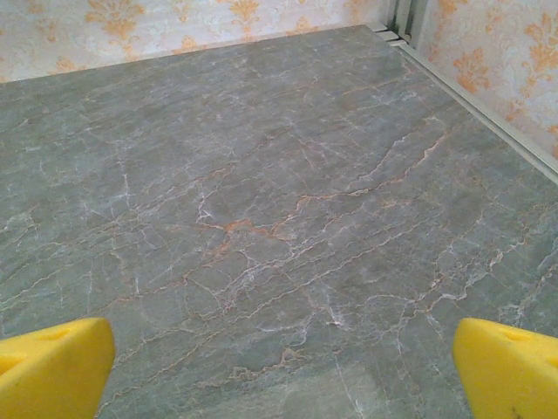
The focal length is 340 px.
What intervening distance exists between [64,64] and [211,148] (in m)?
0.260

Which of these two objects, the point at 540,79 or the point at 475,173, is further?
the point at 540,79

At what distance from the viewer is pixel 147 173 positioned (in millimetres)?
242

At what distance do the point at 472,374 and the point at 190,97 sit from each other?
0.297m

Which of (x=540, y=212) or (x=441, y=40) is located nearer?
(x=540, y=212)

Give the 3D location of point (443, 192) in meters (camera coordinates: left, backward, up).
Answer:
(-0.103, -0.217, 0.009)

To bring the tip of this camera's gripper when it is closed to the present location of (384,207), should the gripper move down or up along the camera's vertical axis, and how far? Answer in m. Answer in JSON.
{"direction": "up", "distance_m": 0.035}

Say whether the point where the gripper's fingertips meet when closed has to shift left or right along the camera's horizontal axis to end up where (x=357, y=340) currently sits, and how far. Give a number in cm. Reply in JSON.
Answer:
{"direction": "right", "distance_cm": 3.5}

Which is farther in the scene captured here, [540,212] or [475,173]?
[475,173]

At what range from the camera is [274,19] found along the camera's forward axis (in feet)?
1.366

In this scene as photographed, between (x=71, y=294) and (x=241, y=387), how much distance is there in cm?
10.5

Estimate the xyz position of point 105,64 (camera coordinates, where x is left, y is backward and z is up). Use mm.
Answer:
(207, -395, 166)

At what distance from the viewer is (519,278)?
6.88 inches

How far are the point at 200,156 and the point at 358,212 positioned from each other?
123 mm

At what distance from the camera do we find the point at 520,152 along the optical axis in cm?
24.0

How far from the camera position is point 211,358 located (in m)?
0.155

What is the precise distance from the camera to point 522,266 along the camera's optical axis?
17.9 cm

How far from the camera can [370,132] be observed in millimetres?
264

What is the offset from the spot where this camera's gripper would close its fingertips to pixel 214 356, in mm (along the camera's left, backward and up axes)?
(32, -62, -34)

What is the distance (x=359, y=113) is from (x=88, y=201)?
0.214 meters

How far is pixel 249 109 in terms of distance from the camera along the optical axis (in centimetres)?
29.2

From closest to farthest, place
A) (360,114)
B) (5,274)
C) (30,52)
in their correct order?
(5,274)
(360,114)
(30,52)

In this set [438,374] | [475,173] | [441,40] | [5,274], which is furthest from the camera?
[441,40]

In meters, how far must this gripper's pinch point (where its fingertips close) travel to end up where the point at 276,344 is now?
0.071

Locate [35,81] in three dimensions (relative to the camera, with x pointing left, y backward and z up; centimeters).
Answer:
(25.3, -34.6, 12.8)

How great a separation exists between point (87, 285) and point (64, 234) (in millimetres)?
46

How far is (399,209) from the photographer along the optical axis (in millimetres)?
209
